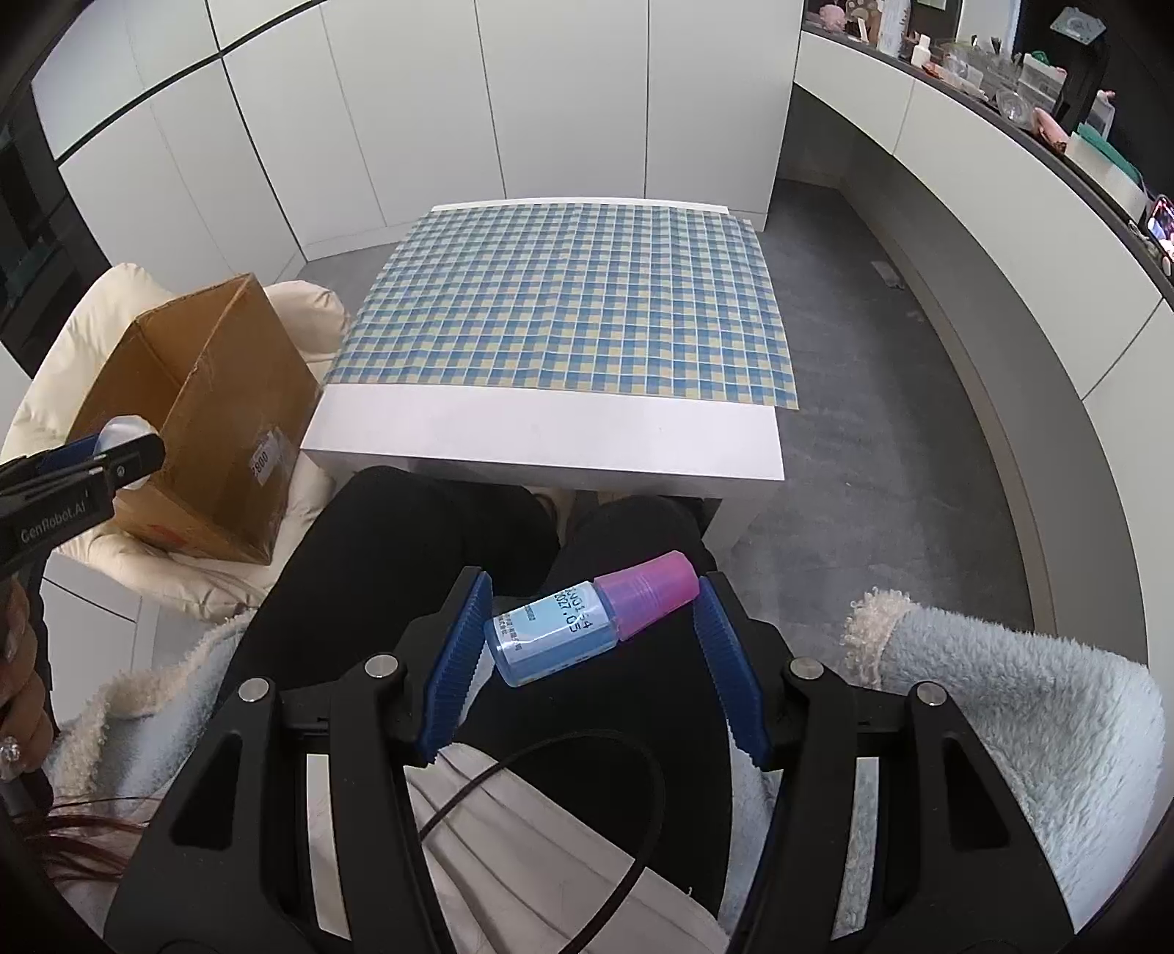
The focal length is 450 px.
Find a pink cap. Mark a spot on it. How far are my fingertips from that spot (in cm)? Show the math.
Where the fingertips would meet: pixel (592, 588), depth ≈ 12.9 cm
Pink cap: pixel (642, 594), depth ≈ 11.0 cm
Ahead = object depth − fingertip depth = 11.0 − 12.9 = -1.9 cm
Right of the fingertips ≈ 1.2 cm
Down from the fingertips ≈ -0.4 cm
Straight-line distance = √(ahead² + right² + down²) = √((-1.9)² + 1.2² + (-0.4)²) = 2.3 cm
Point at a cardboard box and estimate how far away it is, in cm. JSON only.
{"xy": [210, 365], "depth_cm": 32.7}
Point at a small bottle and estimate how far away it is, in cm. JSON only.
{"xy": [577, 624], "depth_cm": 10.3}
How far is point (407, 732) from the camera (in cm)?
6.0
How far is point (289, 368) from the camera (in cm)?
47.6
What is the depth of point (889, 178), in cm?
123.3
